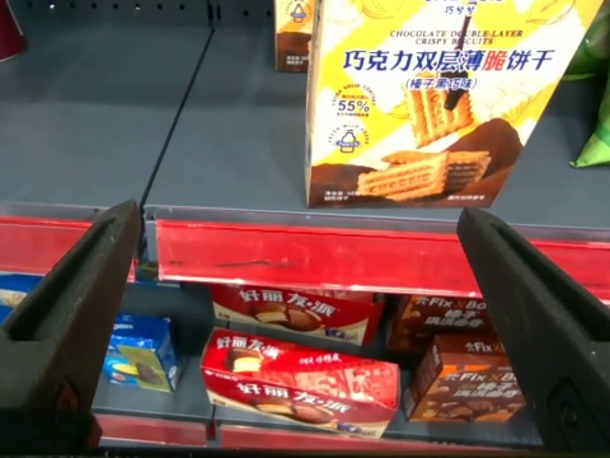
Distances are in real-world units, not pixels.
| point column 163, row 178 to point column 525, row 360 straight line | 240 mm |
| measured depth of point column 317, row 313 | 607 mm |
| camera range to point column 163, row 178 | 275 mm |
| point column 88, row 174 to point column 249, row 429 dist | 428 mm |
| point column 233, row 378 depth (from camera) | 501 mm |
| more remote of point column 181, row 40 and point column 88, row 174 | Point column 181, row 40 |
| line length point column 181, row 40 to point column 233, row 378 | 387 mm |
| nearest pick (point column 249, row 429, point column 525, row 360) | Point column 525, row 360 |
